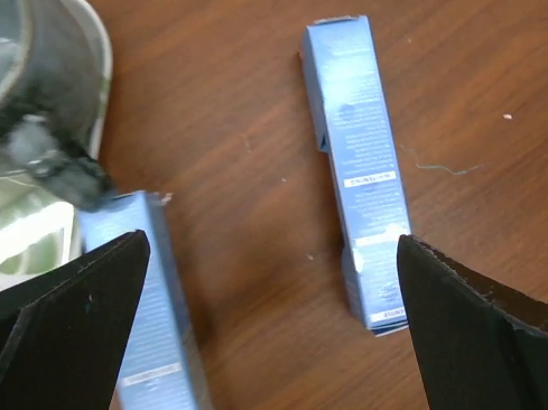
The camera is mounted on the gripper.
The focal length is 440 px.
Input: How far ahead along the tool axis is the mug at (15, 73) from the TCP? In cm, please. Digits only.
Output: 5.0
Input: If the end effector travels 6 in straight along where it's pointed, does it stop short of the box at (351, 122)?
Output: No
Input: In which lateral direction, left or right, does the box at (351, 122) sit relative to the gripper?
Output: right
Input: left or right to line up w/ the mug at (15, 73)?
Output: left
